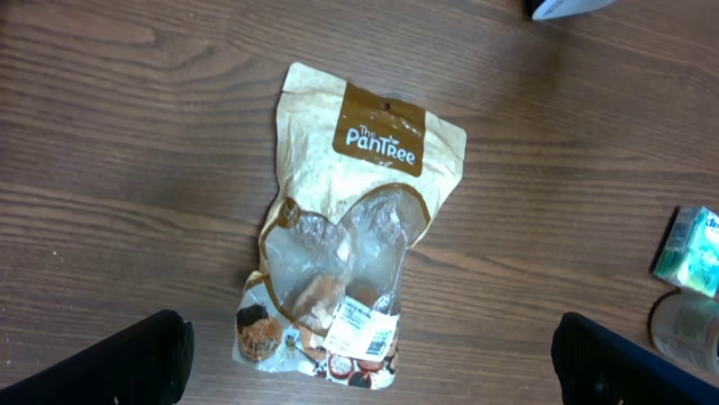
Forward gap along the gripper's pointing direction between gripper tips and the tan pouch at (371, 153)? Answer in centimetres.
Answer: 18.0cm
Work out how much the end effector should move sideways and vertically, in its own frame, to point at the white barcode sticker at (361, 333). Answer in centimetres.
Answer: right by 0.1cm, down by 13.0cm
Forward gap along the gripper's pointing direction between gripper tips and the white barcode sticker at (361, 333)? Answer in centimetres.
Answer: 12.7cm
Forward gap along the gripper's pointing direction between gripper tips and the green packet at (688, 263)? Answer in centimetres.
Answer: 21.2cm
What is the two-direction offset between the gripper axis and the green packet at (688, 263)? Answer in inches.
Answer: right by 12.2in, down by 5.1in
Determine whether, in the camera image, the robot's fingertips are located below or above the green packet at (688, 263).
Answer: below
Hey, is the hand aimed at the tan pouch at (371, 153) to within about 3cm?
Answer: yes
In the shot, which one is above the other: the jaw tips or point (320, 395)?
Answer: the jaw tips
